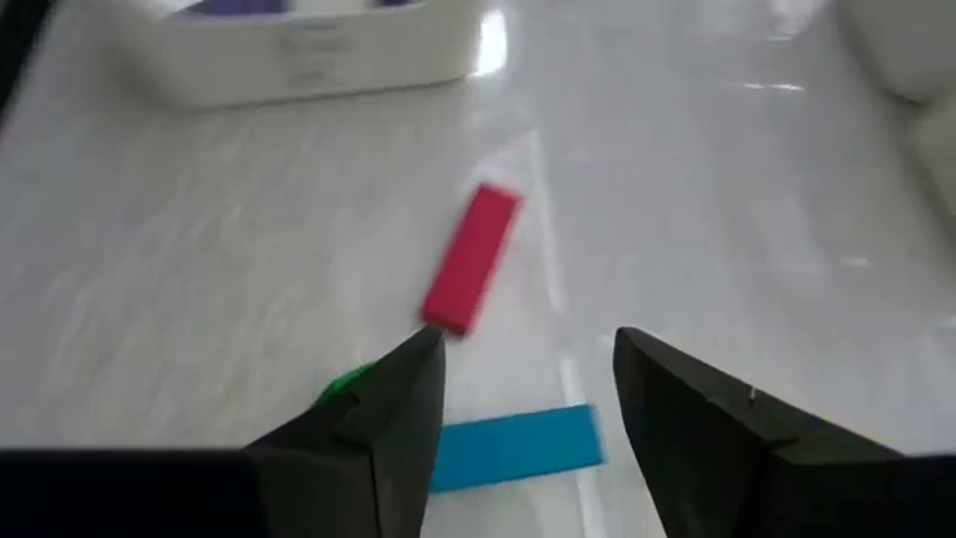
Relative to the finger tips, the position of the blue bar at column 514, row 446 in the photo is lower.
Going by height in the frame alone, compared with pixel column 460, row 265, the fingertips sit lower.
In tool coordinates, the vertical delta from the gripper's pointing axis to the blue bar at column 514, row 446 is 8.0 centimeters down.
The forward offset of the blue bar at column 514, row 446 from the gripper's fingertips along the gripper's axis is 6.3 centimeters.
